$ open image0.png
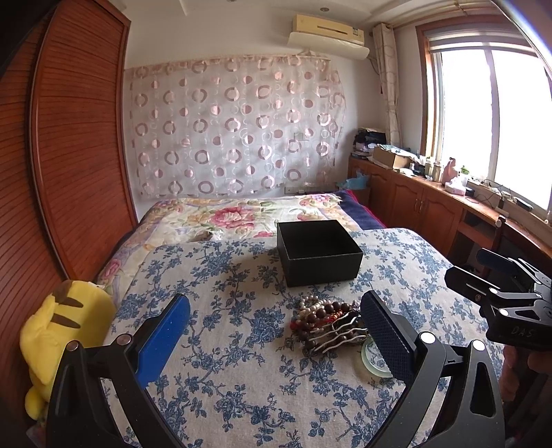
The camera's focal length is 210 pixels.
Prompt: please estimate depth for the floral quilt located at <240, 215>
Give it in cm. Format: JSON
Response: {"result_cm": 129.6}

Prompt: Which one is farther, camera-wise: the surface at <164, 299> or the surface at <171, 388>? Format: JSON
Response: {"result": "surface at <164, 299>"}

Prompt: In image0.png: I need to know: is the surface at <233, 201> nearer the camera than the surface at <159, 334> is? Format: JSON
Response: {"result": false}

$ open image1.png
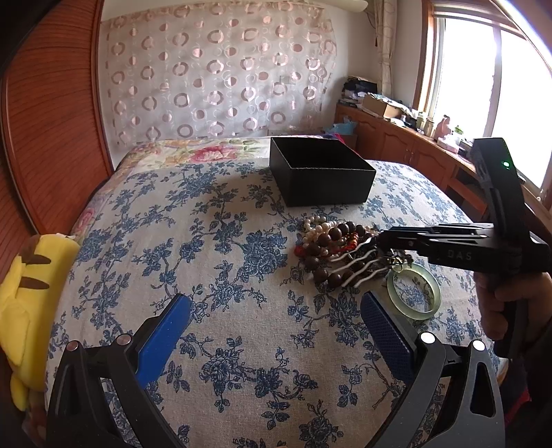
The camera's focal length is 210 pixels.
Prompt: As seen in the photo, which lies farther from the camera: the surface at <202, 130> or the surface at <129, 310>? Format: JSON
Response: {"result": "surface at <202, 130>"}

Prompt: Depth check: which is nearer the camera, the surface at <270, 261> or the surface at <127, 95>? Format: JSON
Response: {"result": "surface at <270, 261>"}

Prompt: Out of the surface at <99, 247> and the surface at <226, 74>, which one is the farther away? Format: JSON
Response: {"result": "surface at <226, 74>"}

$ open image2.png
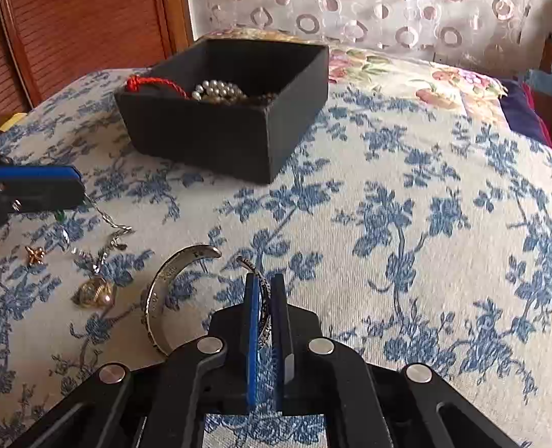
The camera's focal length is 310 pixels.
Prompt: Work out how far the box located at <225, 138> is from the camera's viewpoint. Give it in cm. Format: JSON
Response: {"result_cm": 18.5}

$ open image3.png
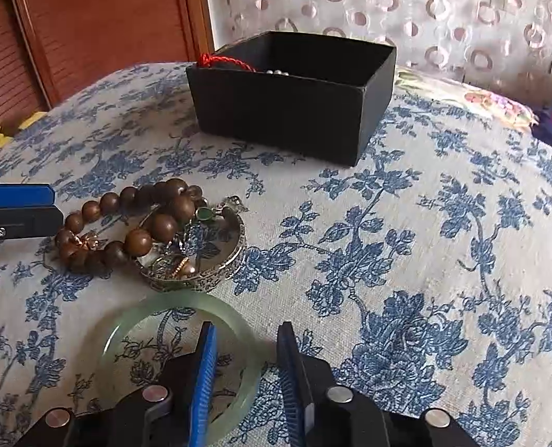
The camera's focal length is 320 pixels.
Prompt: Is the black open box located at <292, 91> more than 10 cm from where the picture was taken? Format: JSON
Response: {"result": true}

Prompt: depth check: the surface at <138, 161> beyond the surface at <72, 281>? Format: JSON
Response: {"result": true}

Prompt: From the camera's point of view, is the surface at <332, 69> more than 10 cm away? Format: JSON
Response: {"result": true}

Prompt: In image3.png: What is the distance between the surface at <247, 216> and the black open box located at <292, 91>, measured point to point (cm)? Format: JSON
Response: {"result_cm": 8.1}

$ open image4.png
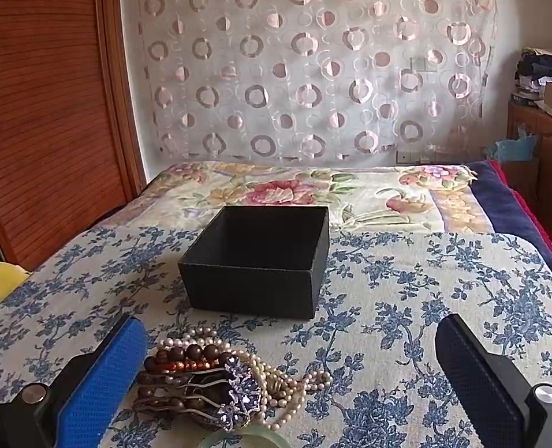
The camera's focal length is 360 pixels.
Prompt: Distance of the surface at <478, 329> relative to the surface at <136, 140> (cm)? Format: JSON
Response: {"result_cm": 246.6}

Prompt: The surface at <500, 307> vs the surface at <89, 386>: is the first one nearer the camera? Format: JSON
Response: {"result": false}

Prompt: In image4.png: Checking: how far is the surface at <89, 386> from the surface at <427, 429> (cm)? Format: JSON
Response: {"result_cm": 22.5}

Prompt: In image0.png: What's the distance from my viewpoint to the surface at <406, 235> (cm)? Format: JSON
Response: {"result_cm": 49.4}

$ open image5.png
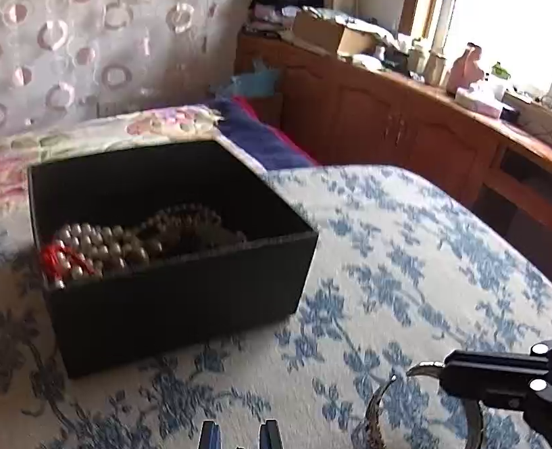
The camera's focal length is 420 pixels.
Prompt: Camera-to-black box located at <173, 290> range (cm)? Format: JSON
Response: {"result_cm": 17.1}

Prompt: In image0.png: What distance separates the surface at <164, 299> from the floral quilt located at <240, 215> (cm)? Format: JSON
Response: {"result_cm": 101.6}

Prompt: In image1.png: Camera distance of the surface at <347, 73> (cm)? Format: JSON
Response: {"result_cm": 171.7}

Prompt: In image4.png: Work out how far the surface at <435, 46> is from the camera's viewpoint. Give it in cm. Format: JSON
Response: {"result_cm": 175.3}

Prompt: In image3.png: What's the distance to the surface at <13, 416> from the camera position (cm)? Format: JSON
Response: {"result_cm": 9.4}

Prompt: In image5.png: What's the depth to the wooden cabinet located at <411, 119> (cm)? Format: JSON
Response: {"result_cm": 143.2}

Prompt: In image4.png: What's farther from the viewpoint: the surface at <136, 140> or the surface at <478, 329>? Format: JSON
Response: {"result": "surface at <136, 140>"}

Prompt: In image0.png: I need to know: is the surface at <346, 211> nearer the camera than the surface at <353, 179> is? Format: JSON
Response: {"result": true}

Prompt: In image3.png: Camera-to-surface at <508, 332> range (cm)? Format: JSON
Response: {"result_cm": 12.0}

